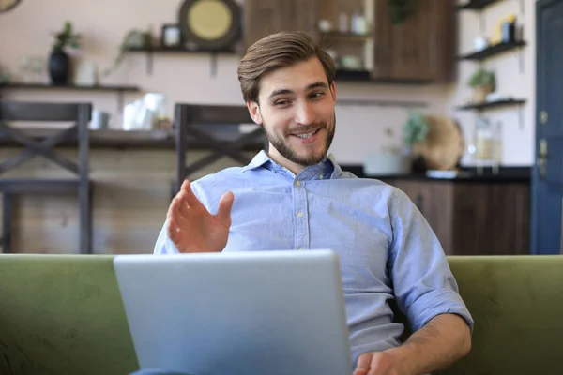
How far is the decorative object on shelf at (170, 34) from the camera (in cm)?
489.1
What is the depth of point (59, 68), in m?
4.711
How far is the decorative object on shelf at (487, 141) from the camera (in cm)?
439.5
